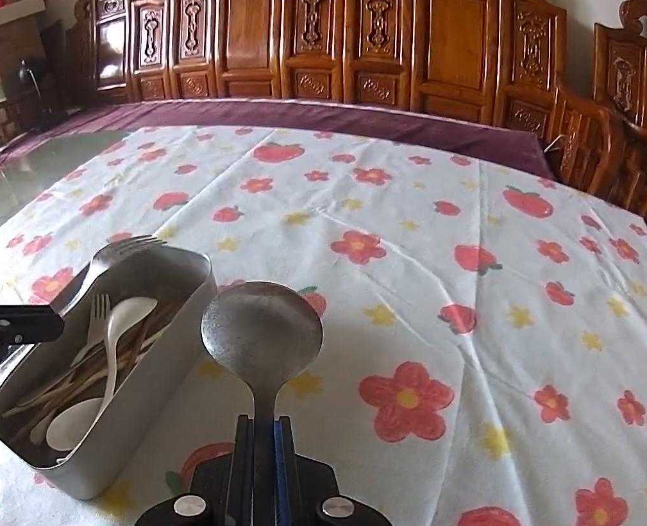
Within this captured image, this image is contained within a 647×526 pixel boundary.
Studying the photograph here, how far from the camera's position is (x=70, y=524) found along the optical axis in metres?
0.17

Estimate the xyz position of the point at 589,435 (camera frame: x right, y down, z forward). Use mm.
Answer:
(215, 119, 236)

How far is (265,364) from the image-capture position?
0.13m

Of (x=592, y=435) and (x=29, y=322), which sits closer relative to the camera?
(x=29, y=322)

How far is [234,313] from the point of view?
0.452ft

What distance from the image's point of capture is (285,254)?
39.5 centimetres

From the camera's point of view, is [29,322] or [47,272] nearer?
[29,322]

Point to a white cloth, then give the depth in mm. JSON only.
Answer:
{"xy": [458, 310], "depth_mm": 335}

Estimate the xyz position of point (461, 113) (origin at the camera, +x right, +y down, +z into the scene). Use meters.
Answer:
(0.437, -0.474, 1.126)

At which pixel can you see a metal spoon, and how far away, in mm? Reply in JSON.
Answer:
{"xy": [262, 326], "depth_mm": 136}

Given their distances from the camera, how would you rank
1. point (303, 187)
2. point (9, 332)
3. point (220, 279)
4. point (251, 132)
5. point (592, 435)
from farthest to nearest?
point (251, 132) > point (303, 187) > point (220, 279) > point (592, 435) > point (9, 332)

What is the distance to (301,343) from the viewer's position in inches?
5.30

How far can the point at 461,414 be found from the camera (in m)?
0.26

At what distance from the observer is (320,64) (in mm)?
1212

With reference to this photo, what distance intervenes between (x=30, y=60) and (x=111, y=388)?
1886mm

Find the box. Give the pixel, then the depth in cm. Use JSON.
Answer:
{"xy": [163, 374], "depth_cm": 24.8}

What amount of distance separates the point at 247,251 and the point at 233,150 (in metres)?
0.29

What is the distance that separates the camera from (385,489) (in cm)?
21.3

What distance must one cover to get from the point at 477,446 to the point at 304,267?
0.22 metres

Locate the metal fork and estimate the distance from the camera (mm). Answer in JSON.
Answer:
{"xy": [124, 249], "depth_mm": 328}

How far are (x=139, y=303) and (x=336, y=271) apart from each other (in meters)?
0.18
